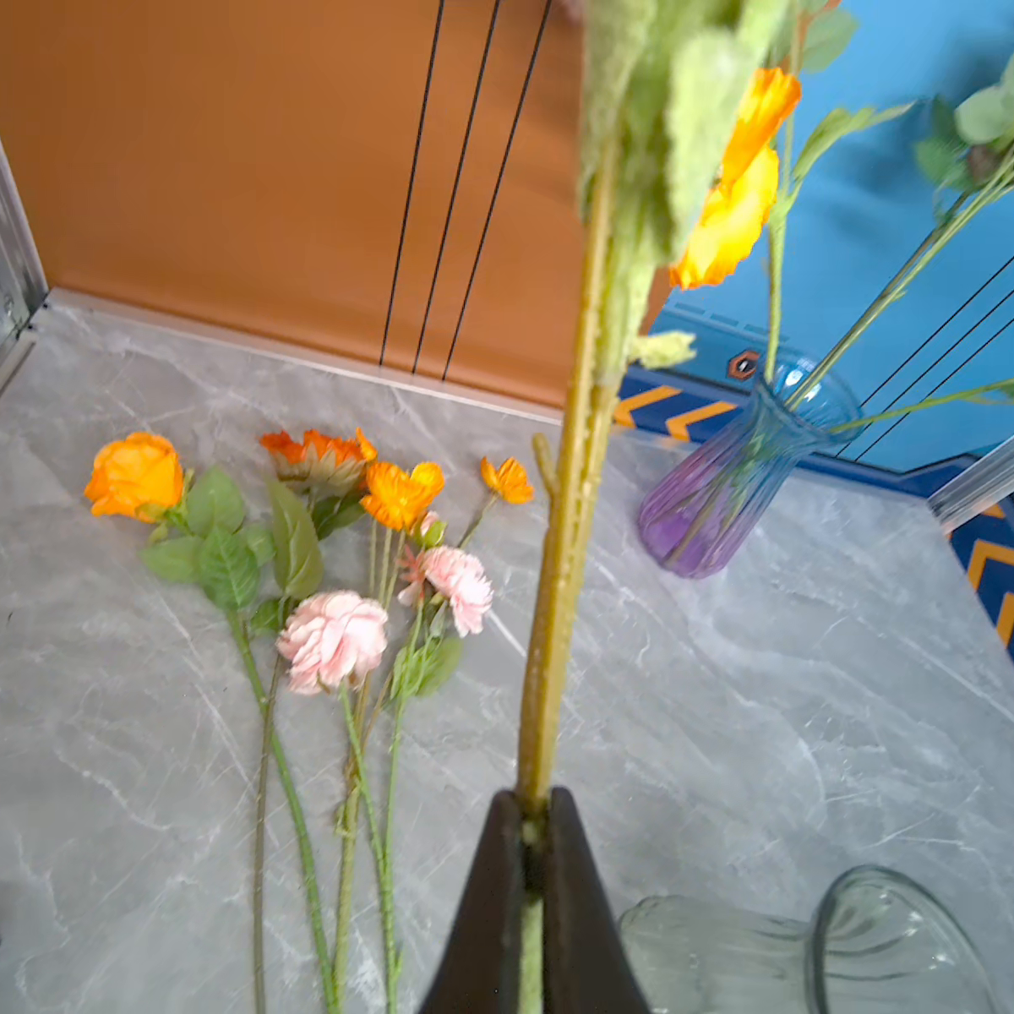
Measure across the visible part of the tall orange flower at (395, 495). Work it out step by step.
True size ≈ 5.7 cm
Edges: (367, 495), (435, 497)
Size in pixels = √((435 - 367)² + (497 - 495)²) = 68 px
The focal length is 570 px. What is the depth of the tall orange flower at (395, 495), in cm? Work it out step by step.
Distance = focal length · true size / size in pixels = 570 · 5.7 / 68 = 47.8 cm
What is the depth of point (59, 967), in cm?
30.5
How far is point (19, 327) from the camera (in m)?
0.523
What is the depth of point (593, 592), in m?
0.556
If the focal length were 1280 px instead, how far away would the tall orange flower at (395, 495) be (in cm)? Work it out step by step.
Distance = focal length · true size / size in pixels = 1280 · 5.7 / 68 = 107.3 cm
